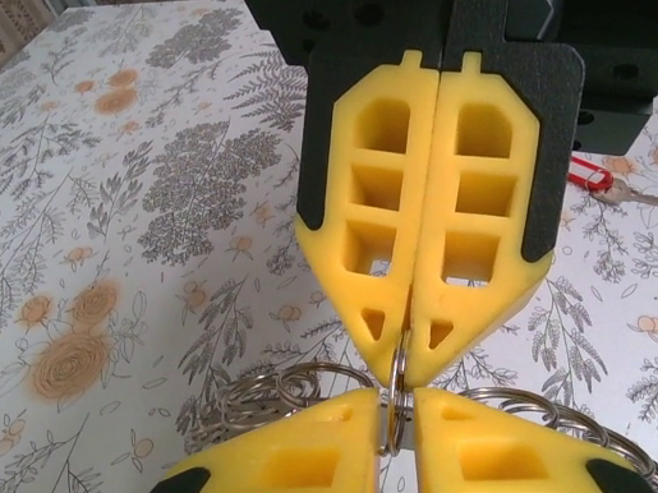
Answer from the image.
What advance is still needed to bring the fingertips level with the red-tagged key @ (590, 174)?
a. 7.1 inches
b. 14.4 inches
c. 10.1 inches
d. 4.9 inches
c
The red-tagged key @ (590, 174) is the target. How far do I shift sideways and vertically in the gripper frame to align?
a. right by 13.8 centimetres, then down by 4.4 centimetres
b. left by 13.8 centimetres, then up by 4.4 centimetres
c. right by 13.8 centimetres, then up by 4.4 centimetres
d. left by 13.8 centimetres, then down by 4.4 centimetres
a
